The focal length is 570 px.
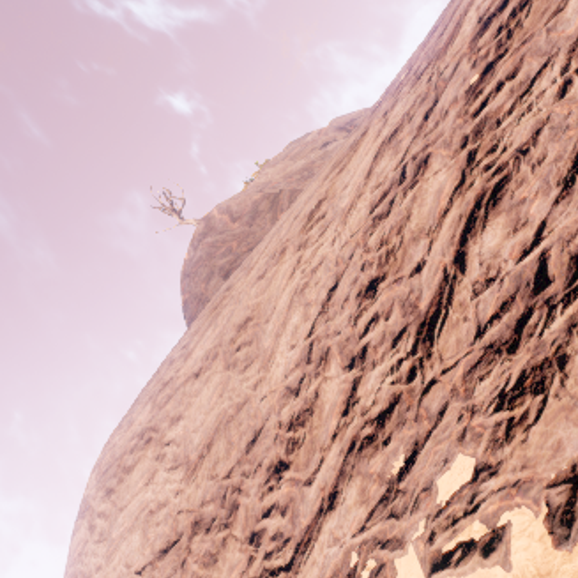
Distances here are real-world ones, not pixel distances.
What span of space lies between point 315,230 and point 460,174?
4670 millimetres

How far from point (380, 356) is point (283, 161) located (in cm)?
2595

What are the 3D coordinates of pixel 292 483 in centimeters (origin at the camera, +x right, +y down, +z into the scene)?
(6, 268, 765)

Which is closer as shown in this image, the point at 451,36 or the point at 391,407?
the point at 391,407

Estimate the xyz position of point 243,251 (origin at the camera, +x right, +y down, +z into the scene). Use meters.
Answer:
(-2.04, -1.63, 25.87)

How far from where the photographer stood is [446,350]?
532 cm

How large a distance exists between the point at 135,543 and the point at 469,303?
9.58 meters

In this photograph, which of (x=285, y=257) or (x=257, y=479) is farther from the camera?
(x=285, y=257)

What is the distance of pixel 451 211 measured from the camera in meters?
6.37

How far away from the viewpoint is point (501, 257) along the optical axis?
198 inches

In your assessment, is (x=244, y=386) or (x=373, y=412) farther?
(x=244, y=386)

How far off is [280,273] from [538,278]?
783cm

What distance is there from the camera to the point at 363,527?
5.25 meters

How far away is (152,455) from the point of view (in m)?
13.5

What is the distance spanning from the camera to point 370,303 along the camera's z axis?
7505mm

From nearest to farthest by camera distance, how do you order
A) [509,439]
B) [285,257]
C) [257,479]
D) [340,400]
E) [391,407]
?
[509,439] < [391,407] < [340,400] < [257,479] < [285,257]

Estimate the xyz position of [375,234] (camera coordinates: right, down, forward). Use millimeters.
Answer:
(1278, -784, 8261)

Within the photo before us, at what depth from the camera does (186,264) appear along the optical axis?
29.9 meters

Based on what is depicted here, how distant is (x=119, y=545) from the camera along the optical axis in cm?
1222

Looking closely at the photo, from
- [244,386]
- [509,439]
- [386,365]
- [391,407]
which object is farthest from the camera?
[244,386]

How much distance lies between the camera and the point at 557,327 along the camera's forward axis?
12.6 ft

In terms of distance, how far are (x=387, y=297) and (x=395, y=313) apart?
39 cm

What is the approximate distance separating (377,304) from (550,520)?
4.52m
